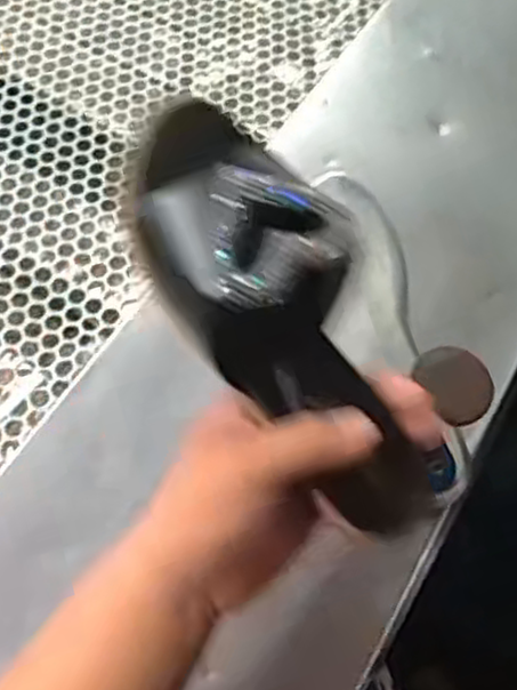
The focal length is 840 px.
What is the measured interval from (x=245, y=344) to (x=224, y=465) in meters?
0.058

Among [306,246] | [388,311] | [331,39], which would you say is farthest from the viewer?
[331,39]

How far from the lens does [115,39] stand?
2.363 ft

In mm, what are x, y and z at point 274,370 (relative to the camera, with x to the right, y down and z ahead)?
(7, 11, 392)

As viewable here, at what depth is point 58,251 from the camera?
0.619 meters

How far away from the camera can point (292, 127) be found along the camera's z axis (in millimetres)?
673

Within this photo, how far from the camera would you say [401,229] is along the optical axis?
614mm

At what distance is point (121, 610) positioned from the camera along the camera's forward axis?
35.9 cm

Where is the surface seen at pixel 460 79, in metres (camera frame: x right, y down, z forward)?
(0.167, -0.219, 0.690)

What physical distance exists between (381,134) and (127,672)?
1.509 feet

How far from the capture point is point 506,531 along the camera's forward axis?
1.172 metres

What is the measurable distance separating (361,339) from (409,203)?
0.432 feet

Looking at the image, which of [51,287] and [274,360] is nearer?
[274,360]

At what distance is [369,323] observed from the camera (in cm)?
56.3

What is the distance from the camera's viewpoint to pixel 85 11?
731 mm

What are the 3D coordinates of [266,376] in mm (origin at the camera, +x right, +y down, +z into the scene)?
(4, 14, 390)

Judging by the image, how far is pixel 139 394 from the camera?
0.541 m

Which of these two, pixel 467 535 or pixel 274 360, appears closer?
pixel 274 360

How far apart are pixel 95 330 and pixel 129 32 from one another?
297 millimetres

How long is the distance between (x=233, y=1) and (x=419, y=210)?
0.941 ft

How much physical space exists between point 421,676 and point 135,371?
852 millimetres

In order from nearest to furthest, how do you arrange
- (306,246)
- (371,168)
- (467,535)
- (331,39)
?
(306,246)
(371,168)
(331,39)
(467,535)

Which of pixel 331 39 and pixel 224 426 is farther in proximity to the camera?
pixel 331 39
